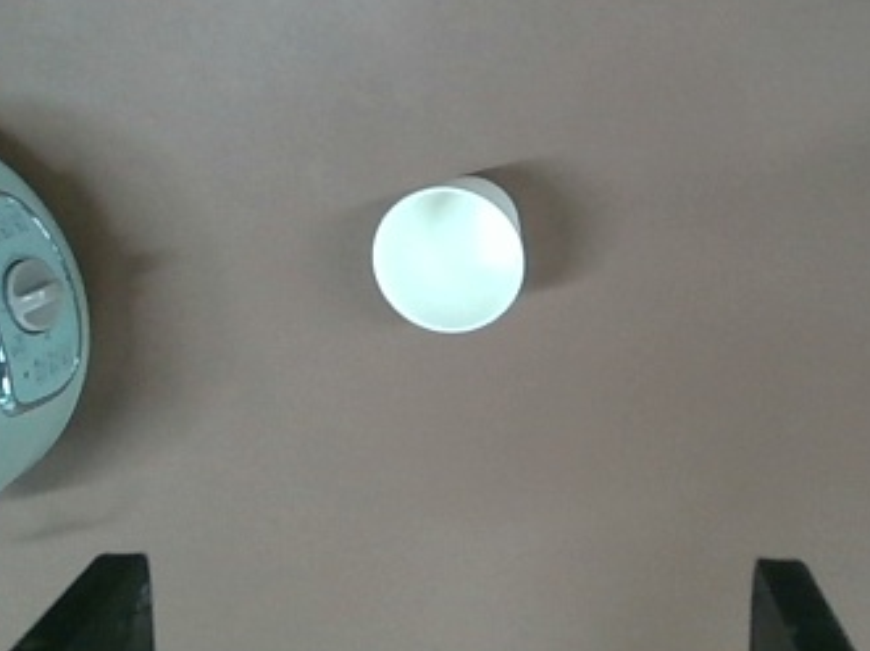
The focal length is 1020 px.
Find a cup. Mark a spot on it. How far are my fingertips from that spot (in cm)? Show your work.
Where the fingertips would meet: pixel (451, 614), depth ~ 16.4 cm
Cup: pixel (445, 245), depth ~ 51.4 cm
Forward = object depth - fingertip depth = 51.4 - 16.4 = 35.0 cm
Right of the fingertips ~ -2.5 cm
Down from the fingertips ~ -5.4 cm
Distance = sqrt(forward**2 + right**2 + down**2) = sqrt(35.0**2 + (-2.5)**2 + (-5.4)**2) = 35.5 cm
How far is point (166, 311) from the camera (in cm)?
62.7
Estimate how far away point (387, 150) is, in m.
0.59
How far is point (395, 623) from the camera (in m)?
0.66
